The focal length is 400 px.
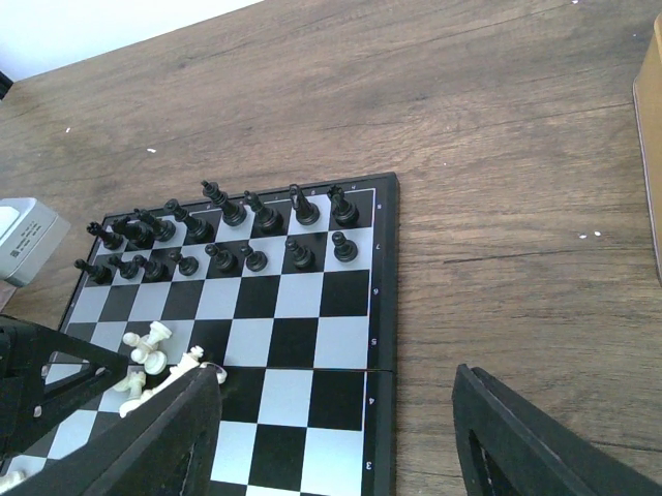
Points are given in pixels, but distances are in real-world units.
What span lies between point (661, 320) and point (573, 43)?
0.227 metres

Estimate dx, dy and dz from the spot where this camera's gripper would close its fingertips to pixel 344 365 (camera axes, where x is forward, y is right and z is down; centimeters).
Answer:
(14.0, 0.8, 3.4)

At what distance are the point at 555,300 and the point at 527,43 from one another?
0.226 meters

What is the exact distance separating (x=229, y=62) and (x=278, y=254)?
30.4 cm

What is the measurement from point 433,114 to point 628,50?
14.4 cm

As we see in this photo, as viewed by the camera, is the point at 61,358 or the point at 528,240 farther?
the point at 61,358

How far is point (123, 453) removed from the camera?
58 millimetres

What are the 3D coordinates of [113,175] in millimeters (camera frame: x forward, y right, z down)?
(444, -239, -81)

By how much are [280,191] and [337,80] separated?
145 mm

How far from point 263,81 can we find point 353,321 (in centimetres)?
30.4

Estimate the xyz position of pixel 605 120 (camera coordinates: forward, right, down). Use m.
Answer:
(0.273, 0.189, -0.087)

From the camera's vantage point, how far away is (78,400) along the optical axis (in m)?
0.235

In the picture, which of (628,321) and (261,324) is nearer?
(628,321)

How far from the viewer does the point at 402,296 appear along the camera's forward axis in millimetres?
261

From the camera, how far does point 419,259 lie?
270mm

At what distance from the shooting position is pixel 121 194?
0.420 m

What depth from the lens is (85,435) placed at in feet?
0.891

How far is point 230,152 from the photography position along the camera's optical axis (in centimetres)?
39.3

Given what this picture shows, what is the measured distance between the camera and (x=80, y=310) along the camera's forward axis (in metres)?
0.333

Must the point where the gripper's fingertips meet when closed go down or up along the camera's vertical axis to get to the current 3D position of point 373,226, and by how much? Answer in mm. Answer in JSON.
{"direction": "up", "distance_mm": 49}

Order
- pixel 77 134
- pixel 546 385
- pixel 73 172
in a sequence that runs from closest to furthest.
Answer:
pixel 546 385, pixel 73 172, pixel 77 134

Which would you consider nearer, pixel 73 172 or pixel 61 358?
pixel 61 358

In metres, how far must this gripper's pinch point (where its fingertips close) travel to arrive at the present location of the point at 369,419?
0.136

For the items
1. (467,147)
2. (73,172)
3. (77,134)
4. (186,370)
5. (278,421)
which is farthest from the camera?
(77,134)

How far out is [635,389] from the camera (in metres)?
0.197

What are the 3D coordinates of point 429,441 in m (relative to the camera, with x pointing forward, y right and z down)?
(0.216, 0.054, 0.105)

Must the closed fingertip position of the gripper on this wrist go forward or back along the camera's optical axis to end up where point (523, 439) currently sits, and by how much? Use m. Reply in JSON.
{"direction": "back", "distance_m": 0.031}
